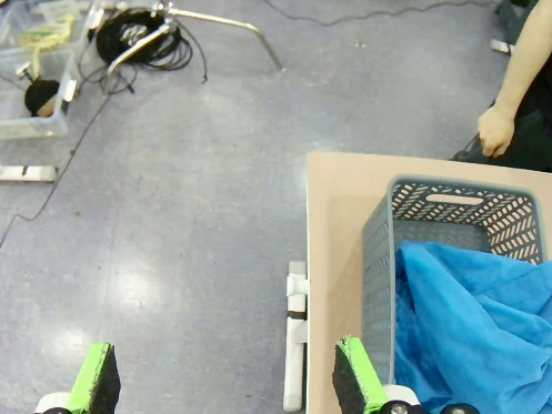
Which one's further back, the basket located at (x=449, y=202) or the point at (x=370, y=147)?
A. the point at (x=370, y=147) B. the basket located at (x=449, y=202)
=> A
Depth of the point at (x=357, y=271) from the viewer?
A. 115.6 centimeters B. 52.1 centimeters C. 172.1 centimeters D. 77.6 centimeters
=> B
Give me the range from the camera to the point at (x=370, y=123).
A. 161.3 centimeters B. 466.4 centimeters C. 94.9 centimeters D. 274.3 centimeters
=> A
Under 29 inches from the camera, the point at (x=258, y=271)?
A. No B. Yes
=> A
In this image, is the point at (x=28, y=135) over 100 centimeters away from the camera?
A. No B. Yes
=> B
